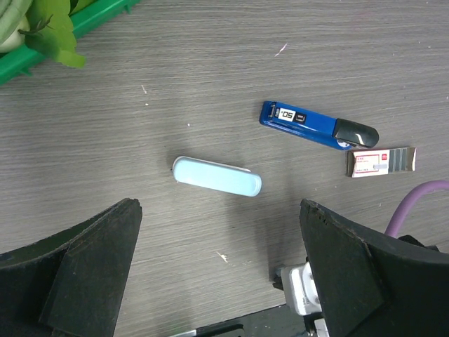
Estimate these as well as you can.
How far into the scene is the blue stapler at column 340, row 133, counting from the camera? In centimeters, please.
34.3 centimeters.
The blue stapler at column 340, row 133 length? In centimeters, please.
15.2 centimeters.
